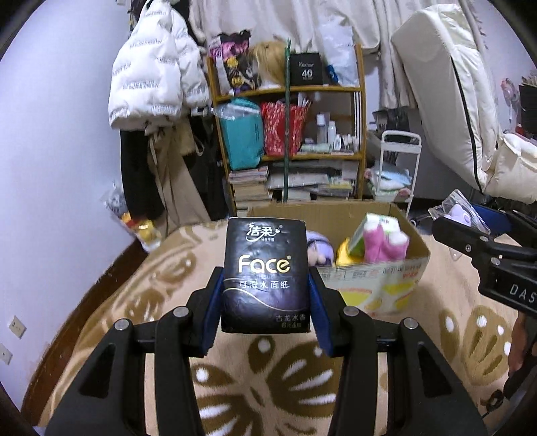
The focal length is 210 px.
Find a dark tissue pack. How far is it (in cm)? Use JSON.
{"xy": [265, 297], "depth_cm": 10.0}
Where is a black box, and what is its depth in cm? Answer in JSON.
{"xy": [304, 65], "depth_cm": 71.1}
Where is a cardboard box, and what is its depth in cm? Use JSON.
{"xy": [379, 288], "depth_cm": 21.4}
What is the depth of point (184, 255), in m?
0.42
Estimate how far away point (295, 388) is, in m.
0.18
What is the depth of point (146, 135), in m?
0.76
